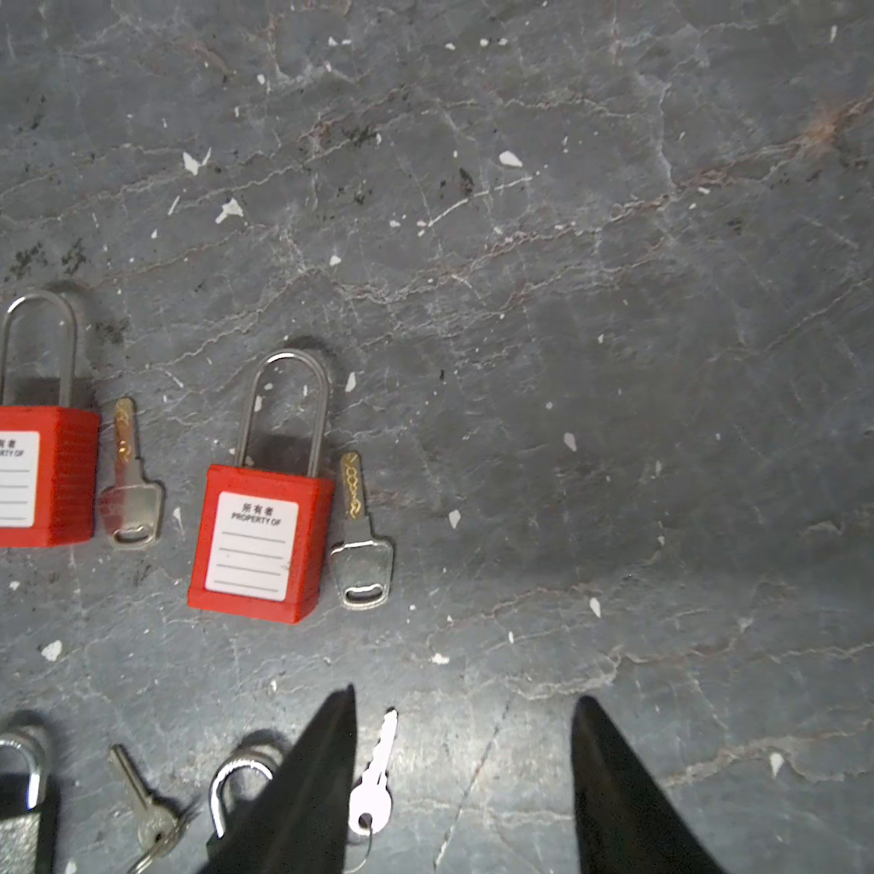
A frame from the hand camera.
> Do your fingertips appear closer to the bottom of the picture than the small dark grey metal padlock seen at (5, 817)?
no
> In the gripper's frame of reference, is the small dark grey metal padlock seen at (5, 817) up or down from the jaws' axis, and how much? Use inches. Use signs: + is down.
3.8
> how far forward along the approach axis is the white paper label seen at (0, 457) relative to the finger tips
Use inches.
3.4
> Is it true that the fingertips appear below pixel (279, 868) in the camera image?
no
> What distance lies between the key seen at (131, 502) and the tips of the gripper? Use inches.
6.0
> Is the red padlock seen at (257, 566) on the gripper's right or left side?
left
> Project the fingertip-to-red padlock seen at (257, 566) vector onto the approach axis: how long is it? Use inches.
2.6
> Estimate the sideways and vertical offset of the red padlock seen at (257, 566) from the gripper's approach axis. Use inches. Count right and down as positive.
-2.6, 0.8
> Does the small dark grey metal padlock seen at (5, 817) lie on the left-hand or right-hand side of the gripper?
left
